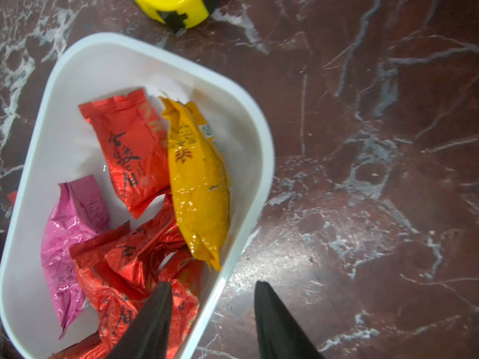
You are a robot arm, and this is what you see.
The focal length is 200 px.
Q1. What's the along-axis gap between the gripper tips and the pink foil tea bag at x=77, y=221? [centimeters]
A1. The pink foil tea bag at x=77, y=221 is 6.3 cm ahead.

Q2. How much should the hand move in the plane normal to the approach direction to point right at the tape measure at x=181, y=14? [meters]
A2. In the end effector's frame, pointing the fingers straight at the tape measure at x=181, y=14 calls for a shift of 0.025 m to the left and 0.123 m up.

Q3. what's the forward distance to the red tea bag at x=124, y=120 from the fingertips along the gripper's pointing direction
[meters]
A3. That'd be 0.108 m.

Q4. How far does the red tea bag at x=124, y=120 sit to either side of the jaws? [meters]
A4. 0.075 m to the left, approximately.

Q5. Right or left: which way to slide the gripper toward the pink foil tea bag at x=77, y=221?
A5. Left.

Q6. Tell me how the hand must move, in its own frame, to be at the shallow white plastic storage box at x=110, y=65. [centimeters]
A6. In the end effector's own frame, reaching the shallow white plastic storage box at x=110, y=65 takes a move of 7.4 cm to the left, 9.0 cm up and 9.9 cm forward.

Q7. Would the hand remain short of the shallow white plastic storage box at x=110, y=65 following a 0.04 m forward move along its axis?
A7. yes

